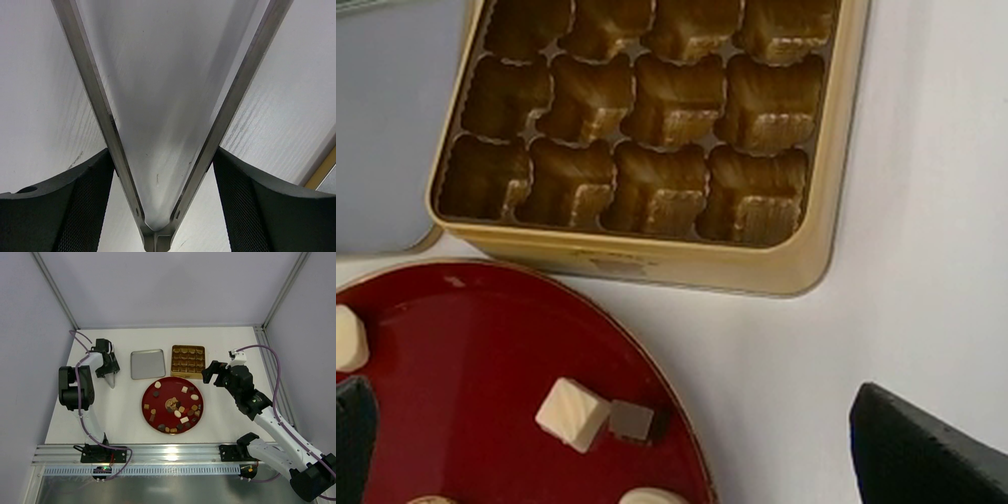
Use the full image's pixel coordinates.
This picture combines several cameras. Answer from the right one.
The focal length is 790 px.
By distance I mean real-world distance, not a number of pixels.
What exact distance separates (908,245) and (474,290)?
21.2 centimetres

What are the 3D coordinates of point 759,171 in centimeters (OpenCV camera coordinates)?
(3.8, -3.5, 35.3)

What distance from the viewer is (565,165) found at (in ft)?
1.25

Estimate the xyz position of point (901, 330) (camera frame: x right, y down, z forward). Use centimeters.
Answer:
(9.7, 3.4, 33.7)

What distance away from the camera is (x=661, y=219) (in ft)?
1.23

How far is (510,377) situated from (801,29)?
0.710 feet

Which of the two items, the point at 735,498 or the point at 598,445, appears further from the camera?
the point at 598,445

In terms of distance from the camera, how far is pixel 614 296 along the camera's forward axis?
1.254 feet

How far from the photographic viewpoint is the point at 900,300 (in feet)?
1.12

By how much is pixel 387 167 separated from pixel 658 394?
0.22 m

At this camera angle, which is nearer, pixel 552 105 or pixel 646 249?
pixel 646 249

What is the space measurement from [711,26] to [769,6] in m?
0.03

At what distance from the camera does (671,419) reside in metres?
0.34

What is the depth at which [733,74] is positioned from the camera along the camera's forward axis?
356mm

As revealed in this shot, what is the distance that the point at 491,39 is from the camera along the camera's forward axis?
15.57 inches

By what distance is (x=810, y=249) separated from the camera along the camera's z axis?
0.32 metres

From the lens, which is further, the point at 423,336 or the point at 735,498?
the point at 423,336

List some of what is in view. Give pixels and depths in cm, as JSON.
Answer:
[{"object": "plate", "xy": [449, 372], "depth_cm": 39.2}, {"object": "tin", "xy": [640, 258], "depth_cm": 34.0}]
